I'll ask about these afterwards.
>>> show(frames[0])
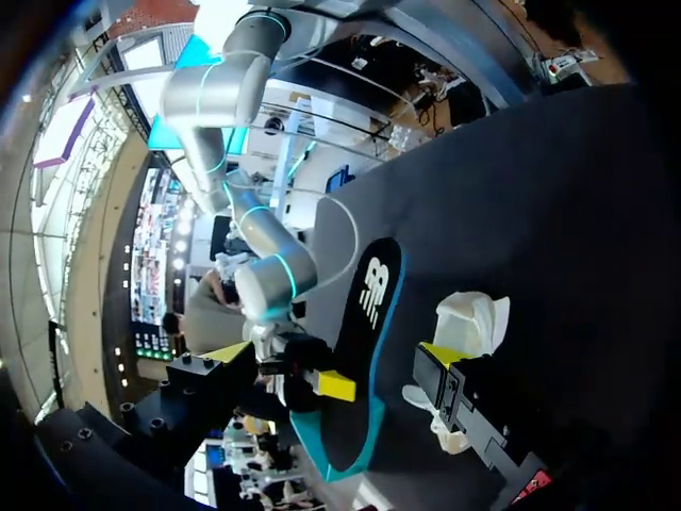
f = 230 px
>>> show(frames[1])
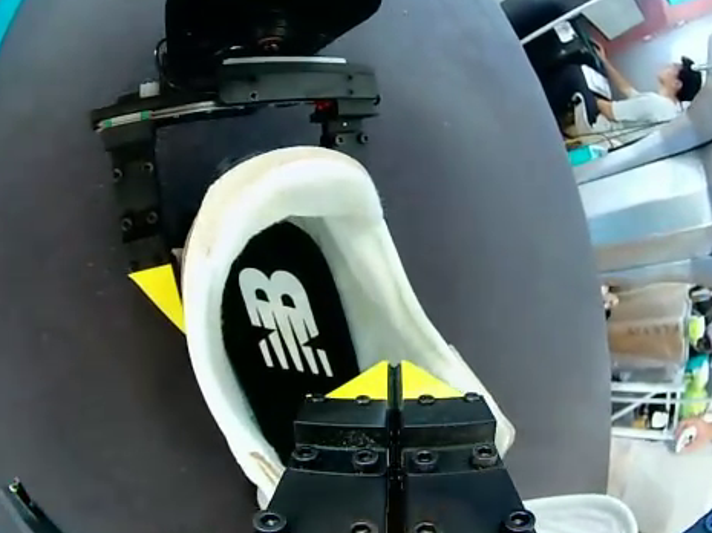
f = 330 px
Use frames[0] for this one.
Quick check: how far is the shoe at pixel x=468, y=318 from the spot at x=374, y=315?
around 145 mm
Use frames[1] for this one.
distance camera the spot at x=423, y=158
around 241 mm
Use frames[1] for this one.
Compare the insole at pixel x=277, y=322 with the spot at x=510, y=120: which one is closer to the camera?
the insole at pixel x=277, y=322
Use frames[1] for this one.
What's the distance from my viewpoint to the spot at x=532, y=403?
around 273 mm
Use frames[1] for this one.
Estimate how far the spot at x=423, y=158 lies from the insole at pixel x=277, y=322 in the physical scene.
around 172 mm
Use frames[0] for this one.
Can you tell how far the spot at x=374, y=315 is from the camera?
around 184 mm
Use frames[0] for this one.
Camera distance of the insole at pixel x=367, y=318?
around 191 mm
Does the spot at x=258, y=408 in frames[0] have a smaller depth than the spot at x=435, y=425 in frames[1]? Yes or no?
no
